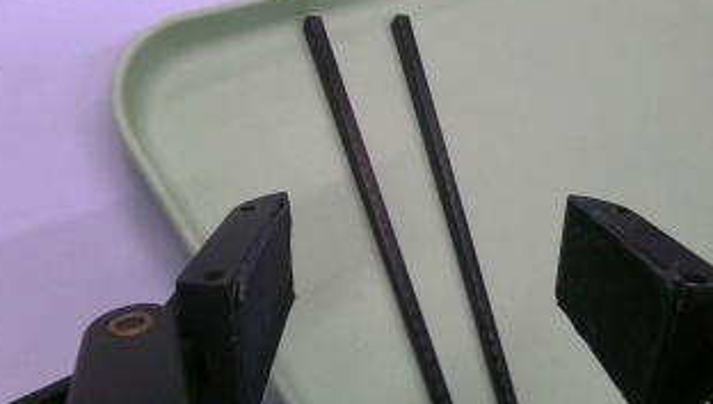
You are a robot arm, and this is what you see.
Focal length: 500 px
How far does pixel column 462, row 106 lie from the point of view of this shot?
Answer:
0.198 m.
How far does pixel column 71, row 222 lie from the point of view of this shot?
Answer:
0.136 m.
How far does pixel column 561, row 58 lie from the point of view of this shot?
Answer:
0.232 m.
How far does pixel column 433, row 160 lie from the point of view of this shot?
Answer:
0.181 m.
How far does pixel column 426, row 101 lie from the point of view of this shot?
Answer:
0.190 m.
How far does pixel column 311, row 350 lie from the point of view of this shot?
Answer:
0.139 m.
